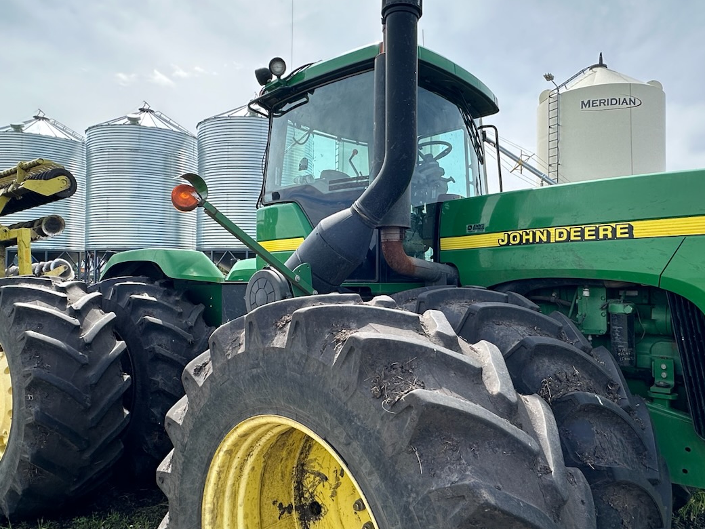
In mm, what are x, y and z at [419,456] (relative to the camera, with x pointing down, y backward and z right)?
(448, -1311, 159)

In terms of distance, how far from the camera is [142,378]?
3.26 metres

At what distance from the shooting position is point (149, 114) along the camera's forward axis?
14.1m

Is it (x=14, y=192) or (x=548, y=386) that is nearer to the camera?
(x=548, y=386)

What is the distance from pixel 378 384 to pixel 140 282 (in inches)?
111

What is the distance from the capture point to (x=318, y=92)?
3.13 meters

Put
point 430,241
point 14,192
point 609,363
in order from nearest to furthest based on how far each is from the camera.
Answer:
1. point 609,363
2. point 430,241
3. point 14,192

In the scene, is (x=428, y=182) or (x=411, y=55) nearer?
(x=411, y=55)

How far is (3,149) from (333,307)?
15990 mm

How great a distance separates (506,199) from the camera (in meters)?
2.72

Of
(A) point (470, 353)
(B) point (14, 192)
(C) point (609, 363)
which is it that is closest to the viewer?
(A) point (470, 353)

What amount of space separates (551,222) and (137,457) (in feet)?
8.56

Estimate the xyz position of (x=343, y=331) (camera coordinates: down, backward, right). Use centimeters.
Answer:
(19, -160, -2)

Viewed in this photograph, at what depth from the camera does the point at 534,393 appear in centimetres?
185

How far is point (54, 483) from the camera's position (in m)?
2.83

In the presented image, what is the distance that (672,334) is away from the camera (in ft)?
7.52

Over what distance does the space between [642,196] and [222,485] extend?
1.95m

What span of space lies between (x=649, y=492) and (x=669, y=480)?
0.37m

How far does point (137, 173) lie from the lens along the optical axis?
43.2 ft

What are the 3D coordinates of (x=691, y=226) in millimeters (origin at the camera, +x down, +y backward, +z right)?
(-145, -2100, 1311)

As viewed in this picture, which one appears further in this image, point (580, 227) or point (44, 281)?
point (44, 281)

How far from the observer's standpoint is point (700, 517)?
9.94 ft

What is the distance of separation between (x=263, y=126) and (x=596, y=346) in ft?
36.0
